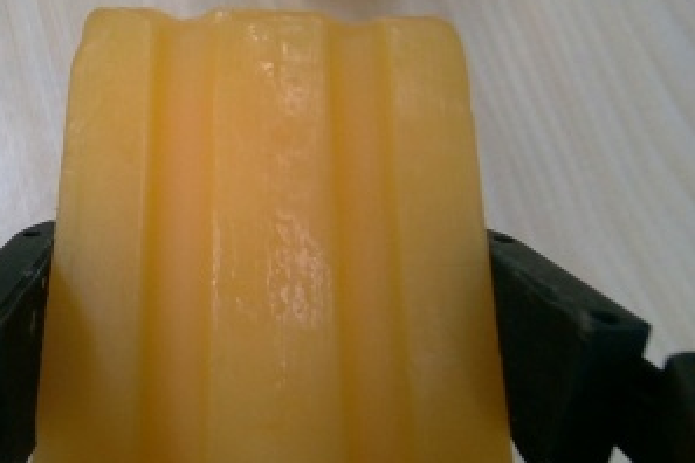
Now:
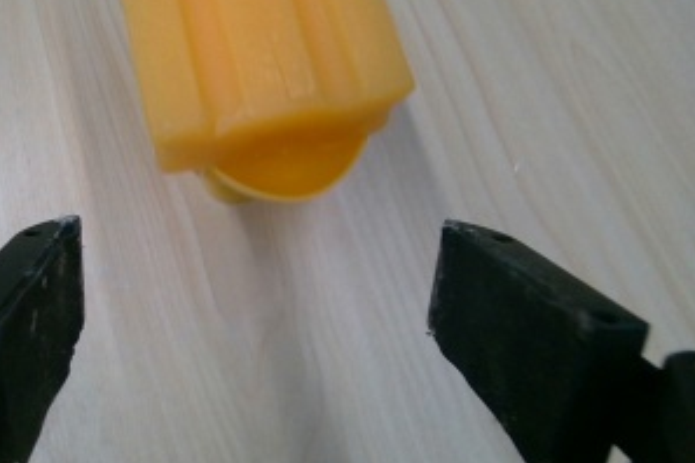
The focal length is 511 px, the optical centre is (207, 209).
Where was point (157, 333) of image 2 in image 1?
hidden
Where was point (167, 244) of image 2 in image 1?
hidden
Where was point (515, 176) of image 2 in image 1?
out of view
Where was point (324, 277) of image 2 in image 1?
hidden
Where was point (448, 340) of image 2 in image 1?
on the gripper
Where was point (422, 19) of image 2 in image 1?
out of view
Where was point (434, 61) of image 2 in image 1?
out of view
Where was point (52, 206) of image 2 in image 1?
out of view
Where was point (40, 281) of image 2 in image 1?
on the gripper
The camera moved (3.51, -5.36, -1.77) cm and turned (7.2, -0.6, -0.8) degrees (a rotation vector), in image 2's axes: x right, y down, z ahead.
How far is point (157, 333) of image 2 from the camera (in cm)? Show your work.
In image 1: hidden, so can't triangulate
Depth: about 19.8 cm
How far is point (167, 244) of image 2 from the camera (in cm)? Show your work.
In image 1: hidden, so can't triangulate
Depth: about 20.8 cm
